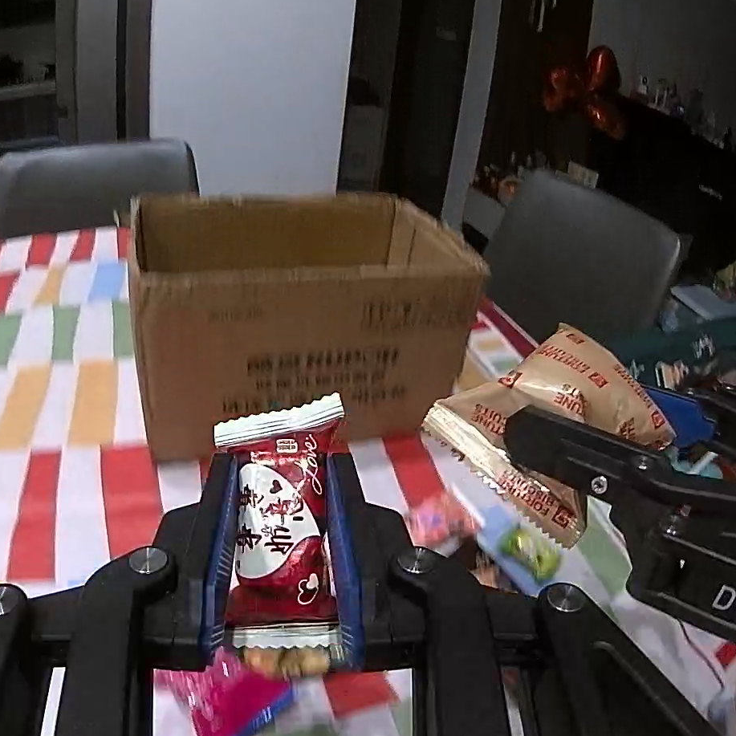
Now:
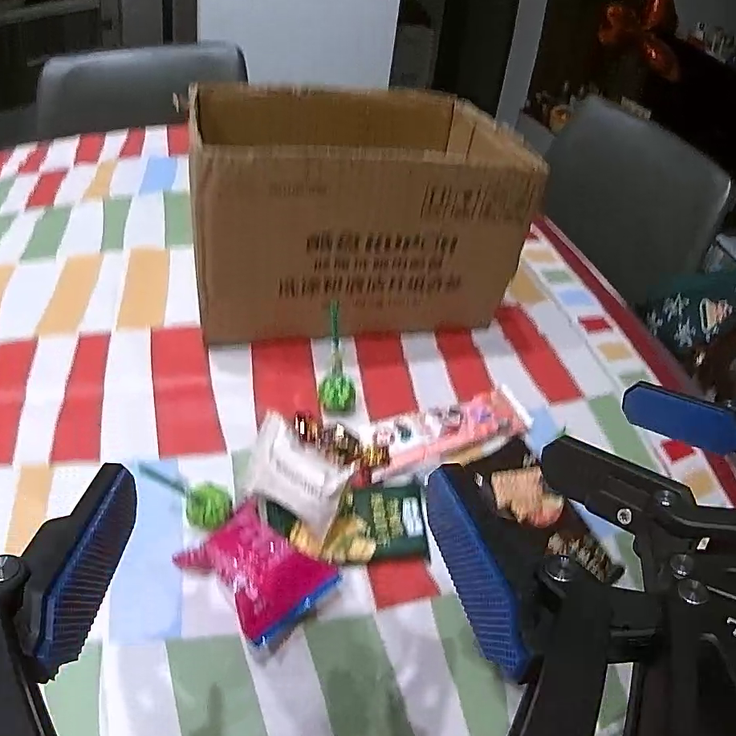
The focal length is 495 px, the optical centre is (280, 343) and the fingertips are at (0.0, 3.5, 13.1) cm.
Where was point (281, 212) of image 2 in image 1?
[220, 336]
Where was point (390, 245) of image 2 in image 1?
[331, 361]
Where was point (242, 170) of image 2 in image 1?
[180, 298]
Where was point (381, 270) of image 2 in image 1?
[324, 385]
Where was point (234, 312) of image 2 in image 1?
[179, 434]
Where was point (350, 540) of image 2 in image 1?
[304, 656]
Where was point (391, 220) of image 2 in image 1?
[331, 337]
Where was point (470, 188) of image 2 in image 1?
[409, 299]
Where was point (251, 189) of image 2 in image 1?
[190, 316]
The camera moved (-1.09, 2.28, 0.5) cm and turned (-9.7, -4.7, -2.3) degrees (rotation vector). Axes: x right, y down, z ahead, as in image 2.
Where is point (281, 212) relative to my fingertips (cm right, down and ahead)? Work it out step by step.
Same point in image 1: (220, 336)
Lens distortion: too large to triangulate
Estimated depth ≈ 27.7 cm
Right of the camera ≈ 0.1 cm
Down from the camera ≈ -7.5 cm
From the fingertips = (right, down, depth) - fingertips = (0.1, -7.5, 27.7) - (0.0, 3.5, 13.1) = (0.1, -11.0, 14.6) cm
Is that point where the fingertips would close? no
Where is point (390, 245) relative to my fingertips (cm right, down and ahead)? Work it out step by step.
Same point in image 1: (331, 361)
Lens distortion: too large to triangulate
Estimated depth ≈ 30.3 cm
Right of the camera ≈ 7.0 cm
Down from the camera ≈ -6.2 cm
From the fingertips = (right, down, depth) - fingertips = (7.0, -6.2, 30.3) - (0.0, 3.5, 13.1) = (7.0, -9.7, 17.2) cm
Is that point where the fingertips would close? no
